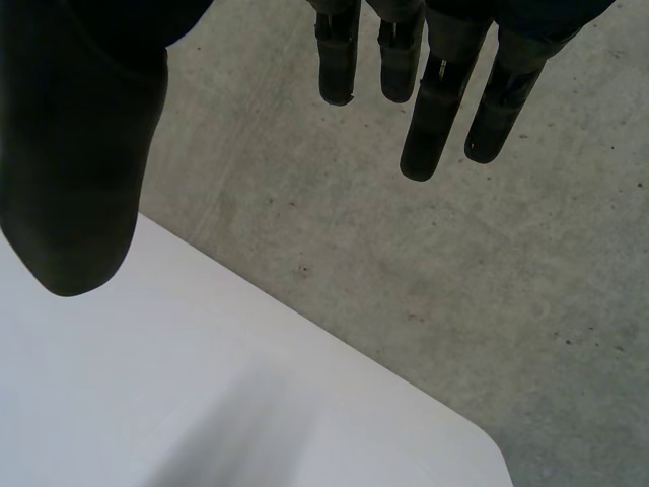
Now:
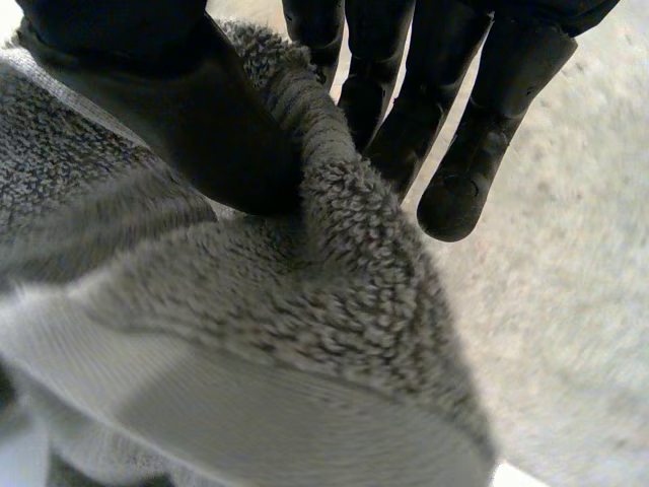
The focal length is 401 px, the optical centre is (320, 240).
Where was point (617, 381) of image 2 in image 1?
[419, 271]
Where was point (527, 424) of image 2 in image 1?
[349, 302]
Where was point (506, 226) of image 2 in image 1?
[360, 131]
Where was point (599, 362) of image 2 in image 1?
[410, 255]
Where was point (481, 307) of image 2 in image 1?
[327, 202]
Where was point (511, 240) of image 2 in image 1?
[362, 145]
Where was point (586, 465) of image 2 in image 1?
[385, 332]
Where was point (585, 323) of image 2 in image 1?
[406, 223]
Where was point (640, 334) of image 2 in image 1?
[442, 235]
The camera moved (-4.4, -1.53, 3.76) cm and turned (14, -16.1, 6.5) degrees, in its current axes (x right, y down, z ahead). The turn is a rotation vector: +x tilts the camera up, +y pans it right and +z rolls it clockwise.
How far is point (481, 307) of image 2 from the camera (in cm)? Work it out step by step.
In image 1: (327, 202)
Lens distortion: small
Without the rotation = (327, 202) rotated by (-14, 16.1, -6.5) degrees = (445, 294)
Disparity in x = 445 − 481 = -36 px
Pixels from centre = 445 − 320 = 125 px
Depth = (focal length × move right − pixels from centre × move ahead) ÷ disparity = (401 × (-4.4) − 125 × 3.76) ÷ (-36) = (-1764.4 − 470) ÷ (-36) = -2234.4 ÷ (-36) = 62.1 cm
